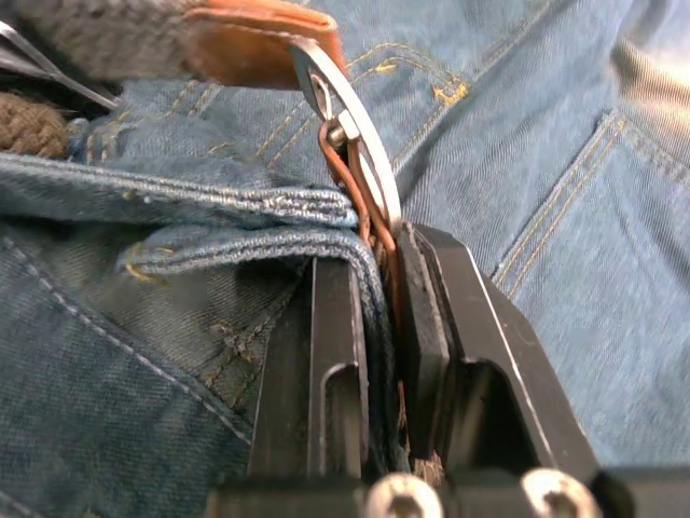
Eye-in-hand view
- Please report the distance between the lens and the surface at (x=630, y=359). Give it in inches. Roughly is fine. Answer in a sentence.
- The distance from the camera to the surface at (x=630, y=359) is 6 inches.
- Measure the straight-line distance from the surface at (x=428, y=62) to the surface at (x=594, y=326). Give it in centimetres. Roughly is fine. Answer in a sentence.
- The direct distance between the surface at (x=428, y=62) and the surface at (x=594, y=326) works out to 13 centimetres.
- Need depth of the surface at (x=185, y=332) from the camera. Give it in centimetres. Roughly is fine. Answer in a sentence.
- From the lens, the surface at (x=185, y=332) is about 10 centimetres away.
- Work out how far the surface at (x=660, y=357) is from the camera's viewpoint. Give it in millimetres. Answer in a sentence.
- The distance between the lens and the surface at (x=660, y=357) is 155 millimetres.
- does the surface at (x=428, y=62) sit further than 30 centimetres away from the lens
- Nope
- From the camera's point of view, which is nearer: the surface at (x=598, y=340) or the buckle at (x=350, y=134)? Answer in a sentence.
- Out of the surface at (x=598, y=340) and the buckle at (x=350, y=134), closest to the camera is the buckle at (x=350, y=134).
